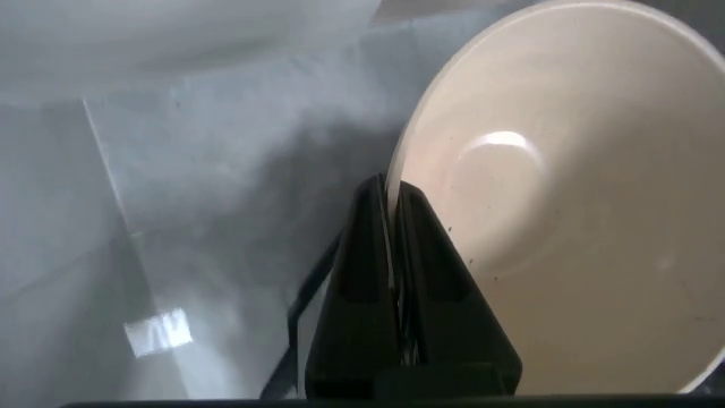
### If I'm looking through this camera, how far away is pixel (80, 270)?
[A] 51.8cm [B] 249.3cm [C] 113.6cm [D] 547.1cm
[A]

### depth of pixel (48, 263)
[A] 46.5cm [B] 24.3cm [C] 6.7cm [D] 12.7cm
[A]

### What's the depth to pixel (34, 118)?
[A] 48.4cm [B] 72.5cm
[A]

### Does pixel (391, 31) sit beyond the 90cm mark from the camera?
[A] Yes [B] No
[B]

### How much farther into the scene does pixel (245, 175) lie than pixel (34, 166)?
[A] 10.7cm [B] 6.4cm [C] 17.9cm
[C]

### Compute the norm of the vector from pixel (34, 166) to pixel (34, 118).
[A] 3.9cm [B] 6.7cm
[B]

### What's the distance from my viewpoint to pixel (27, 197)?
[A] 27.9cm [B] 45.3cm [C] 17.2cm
[B]

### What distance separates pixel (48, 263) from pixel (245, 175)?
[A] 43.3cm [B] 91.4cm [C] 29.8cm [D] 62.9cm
[C]

